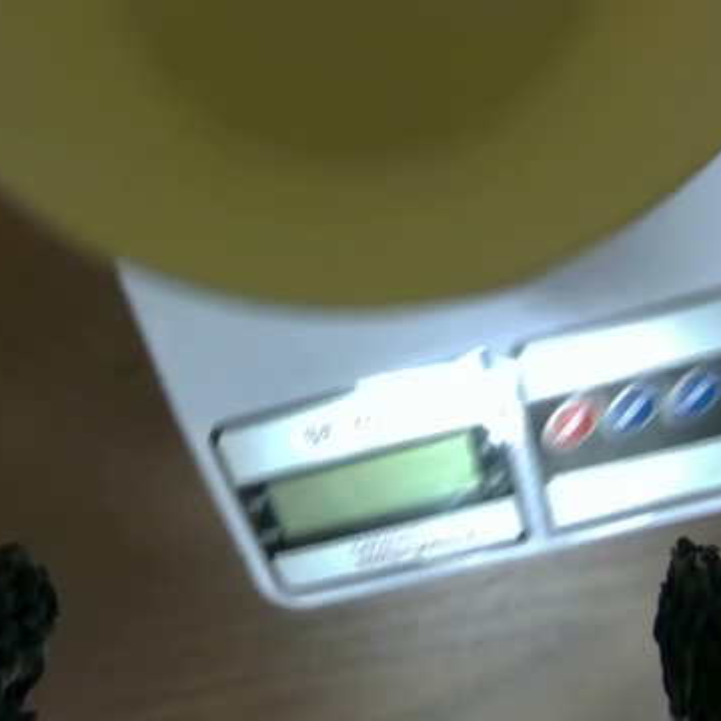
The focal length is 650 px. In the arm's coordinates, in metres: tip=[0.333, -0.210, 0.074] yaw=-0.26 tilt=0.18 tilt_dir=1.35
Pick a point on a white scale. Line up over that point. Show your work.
White scale: at (427, 441)
Going straight down, the gripper lands at: (358, 432)
Offset right in the picture: about 0.016 m
Offset up in the picture: about -0.003 m
Picture right, in the arm's axes = (cos(yaw), sin(yaw)) = (cos(-0.26), sin(-0.26)) = (0.966, -0.257)
Picture up, in the arm's axes = (-sin(yaw), cos(yaw)) = (0.257, 0.966)
Move = offset right * picture right + offset up * picture up = 0.016 * (0.966, -0.257) + (-0.003) * (0.257, 0.966) = (0.015, -0.007) m
New position = tip + move = (0.333, -0.210) + (0.015, -0.007) = (0.348, -0.217) m
Length of the move = sqrt(0.015^2 + (-0.007)^2) = 0.017 m
Lined up to begin with (within 0.02 m)? 0.017 < 0.02, so yes
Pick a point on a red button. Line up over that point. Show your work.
Red button: at (575, 419)
Going straight down, the gripper lands at: (358, 432)
Offset right in the picture: about 0.051 m
Offset up in the picture: about 0.002 m
Picture right, in the arm's axes = (cos(yaw), sin(yaw)) = (cos(-0.26), sin(-0.26)) = (0.966, -0.257)
Picture up, in the arm's axes = (-sin(yaw), cos(yaw)) = (0.257, 0.966)
Move = offset right * picture right + offset up * picture up = 0.051 * (0.966, -0.257) + 0.002 * (0.257, 0.966) = (0.050, -0.011) m
New position = tip + move = (0.333, -0.210) + (0.050, -0.011) = (0.383, -0.221) m
Length of the move = sqrt(0.050^2 + (-0.011)^2) = 0.051 m
Lined up to begin with (within 0.02 m)? 0.051 >= 0.02, so no
